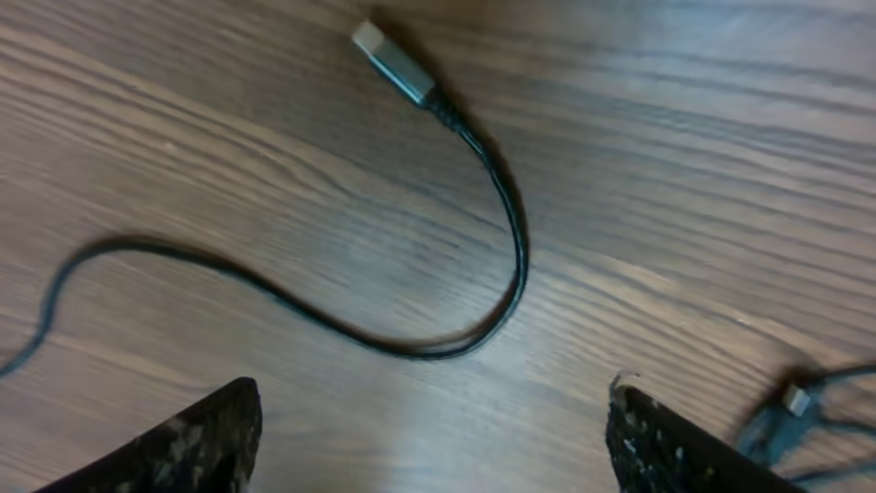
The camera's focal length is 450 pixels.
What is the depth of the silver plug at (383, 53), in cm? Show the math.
Actual size ~ 3.1 cm
Opposite edges: (357, 28), (427, 94)
Apparent size = sqrt((427 - 357)**2 + (94 - 28)**2) = 96 px
Depth = focal length * actual size / apparent size = 450 * 3.1 / 96 = 14.5 cm
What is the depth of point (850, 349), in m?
0.17
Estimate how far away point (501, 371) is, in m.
0.20
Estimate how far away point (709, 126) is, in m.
0.14
